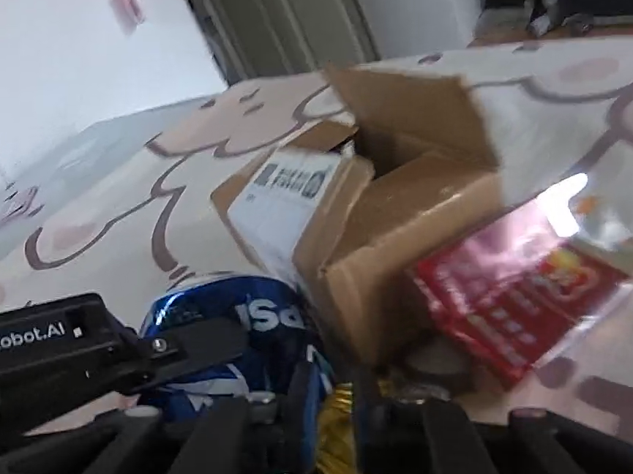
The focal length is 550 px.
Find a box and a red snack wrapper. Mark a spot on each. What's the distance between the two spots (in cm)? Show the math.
Box: at (334, 222), depth: about 18.9 cm
Red snack wrapper: at (517, 291), depth: about 18.5 cm
Difference in the image plane: about 6.9 cm
Depth difference = 18.9 - 18.5 = 0.4 cm
Distance = sqrt(difference in the image plane^2 + depth difference^2) = sqrt(6.9^2 + 0.4^2) = 6.9 cm
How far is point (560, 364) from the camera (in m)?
0.181
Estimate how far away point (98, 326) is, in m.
0.141
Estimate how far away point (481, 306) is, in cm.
18.4
